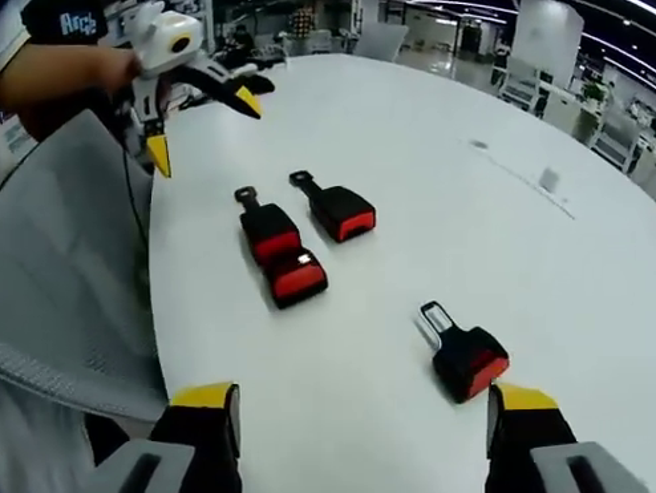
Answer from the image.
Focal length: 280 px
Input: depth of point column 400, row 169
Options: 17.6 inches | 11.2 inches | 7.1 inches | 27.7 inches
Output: 17.6 inches
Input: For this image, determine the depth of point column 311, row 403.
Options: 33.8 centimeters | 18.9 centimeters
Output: 18.9 centimeters
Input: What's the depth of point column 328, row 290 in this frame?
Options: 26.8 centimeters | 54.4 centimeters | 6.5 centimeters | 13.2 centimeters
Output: 26.8 centimeters
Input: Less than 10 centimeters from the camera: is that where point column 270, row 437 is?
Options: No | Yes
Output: No
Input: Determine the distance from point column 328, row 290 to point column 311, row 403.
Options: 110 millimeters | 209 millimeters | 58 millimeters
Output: 110 millimeters
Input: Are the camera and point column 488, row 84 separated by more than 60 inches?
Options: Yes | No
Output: Yes
